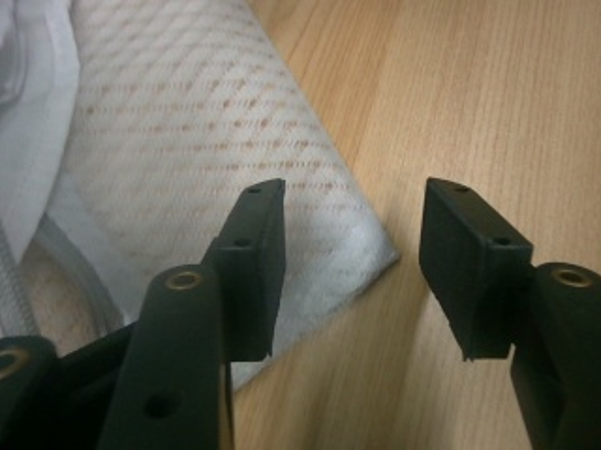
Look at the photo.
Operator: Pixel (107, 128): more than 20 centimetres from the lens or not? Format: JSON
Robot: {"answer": false}
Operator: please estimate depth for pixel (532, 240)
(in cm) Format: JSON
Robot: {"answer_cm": 11.2}
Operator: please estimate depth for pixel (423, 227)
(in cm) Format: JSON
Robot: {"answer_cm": 9.3}
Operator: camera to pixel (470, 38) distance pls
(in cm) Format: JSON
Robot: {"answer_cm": 13.1}
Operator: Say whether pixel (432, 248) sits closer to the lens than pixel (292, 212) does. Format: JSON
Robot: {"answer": true}
